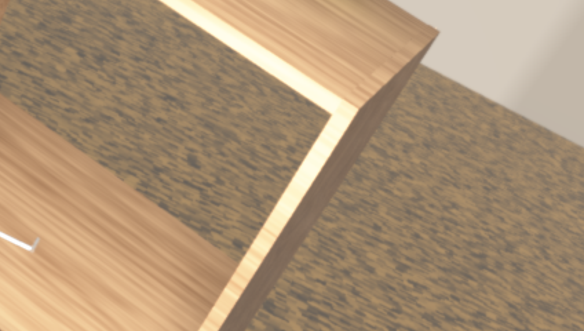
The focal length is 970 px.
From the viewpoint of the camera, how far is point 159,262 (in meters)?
0.859

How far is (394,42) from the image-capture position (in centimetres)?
71.4

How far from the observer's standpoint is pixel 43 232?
0.808 m

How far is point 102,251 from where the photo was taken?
82.9 cm

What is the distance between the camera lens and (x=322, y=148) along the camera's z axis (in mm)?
580

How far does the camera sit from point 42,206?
837 millimetres
